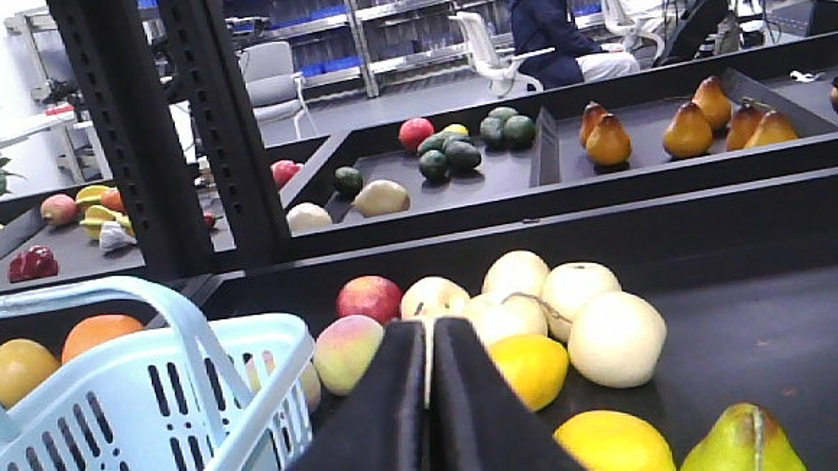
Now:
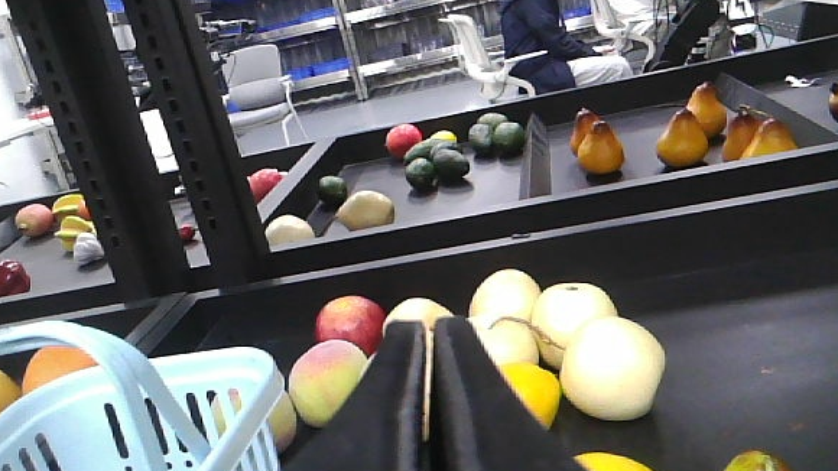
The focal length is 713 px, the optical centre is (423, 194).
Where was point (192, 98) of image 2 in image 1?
[220, 90]
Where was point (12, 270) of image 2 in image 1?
[41, 256]
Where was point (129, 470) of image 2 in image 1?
[170, 427]
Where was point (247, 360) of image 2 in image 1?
[280, 325]
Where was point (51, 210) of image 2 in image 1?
[74, 200]
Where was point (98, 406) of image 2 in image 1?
[141, 369]
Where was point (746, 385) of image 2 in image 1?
[743, 355]
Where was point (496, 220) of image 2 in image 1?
[507, 206]
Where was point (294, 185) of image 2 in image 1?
[311, 176]
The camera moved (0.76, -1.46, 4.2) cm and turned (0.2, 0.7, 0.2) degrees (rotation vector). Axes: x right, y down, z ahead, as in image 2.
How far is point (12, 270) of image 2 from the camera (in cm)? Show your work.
In image 1: (41, 256)
Lens distortion: small
Corrected for the turn = (41, 256) rotated by (-0.2, -0.7, -0.2) degrees = (30, 260)
Parallax in x = 30 - 12 = 18 px
Pixels from centre = 30 - 423 = -393 px
Depth = (focal length * move right - pixels from centre * move ahead) / parallax = (713 * 0.76 - (-393) * 4.2) / 18 = (541.88 - (-1650.6)) / 18 = 2192.48 / 18 = 121.8 cm
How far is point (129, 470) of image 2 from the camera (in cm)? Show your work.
In image 1: (170, 427)
Lens distortion: small
Corrected for the turn = (170, 427) rotated by (-0.2, -0.7, -0.2) degrees = (161, 432)
Parallax in y = 432 - 470 = -38 px
Pixels from centre = 432 - 194 = 238 px
Depth = (focal length * move down - pixels from centre * move ahead) / parallax = (713 * (-1.46) - 238 * 4.2) / (-38) = (-1040.98 - 999.6) / (-38) = -2040.58 / (-38) = 53.7 cm
